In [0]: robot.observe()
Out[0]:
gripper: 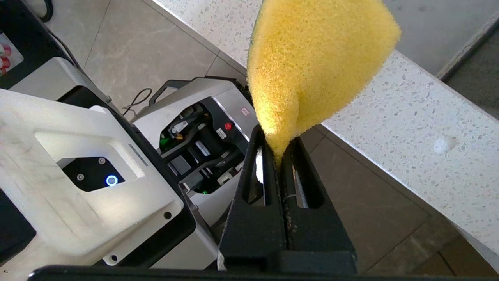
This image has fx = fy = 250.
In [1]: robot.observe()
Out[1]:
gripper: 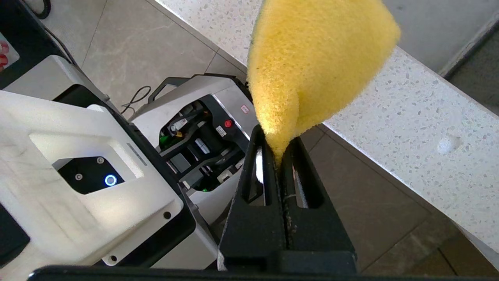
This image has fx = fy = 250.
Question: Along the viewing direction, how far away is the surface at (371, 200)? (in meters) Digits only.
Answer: 1.28

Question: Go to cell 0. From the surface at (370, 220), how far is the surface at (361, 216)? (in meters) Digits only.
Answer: 0.04

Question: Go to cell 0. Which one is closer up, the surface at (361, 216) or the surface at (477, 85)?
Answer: surface at (477, 85)

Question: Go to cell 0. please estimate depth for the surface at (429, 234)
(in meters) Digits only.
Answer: 1.20

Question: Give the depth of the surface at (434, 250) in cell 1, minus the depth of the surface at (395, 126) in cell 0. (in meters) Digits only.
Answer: 0.94

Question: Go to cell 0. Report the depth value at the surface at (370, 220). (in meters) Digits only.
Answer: 1.30

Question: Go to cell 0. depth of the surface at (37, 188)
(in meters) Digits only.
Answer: 0.16

